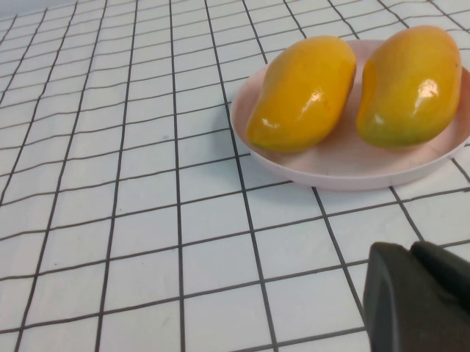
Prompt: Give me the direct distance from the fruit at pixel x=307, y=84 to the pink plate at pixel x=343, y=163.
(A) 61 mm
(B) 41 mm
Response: (A)

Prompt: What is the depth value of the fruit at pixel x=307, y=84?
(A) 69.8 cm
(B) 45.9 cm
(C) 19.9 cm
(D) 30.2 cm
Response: (D)

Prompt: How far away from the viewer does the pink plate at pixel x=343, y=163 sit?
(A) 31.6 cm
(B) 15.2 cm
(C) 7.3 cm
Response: (A)

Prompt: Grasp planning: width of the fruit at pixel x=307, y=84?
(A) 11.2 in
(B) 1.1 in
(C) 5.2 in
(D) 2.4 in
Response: (D)

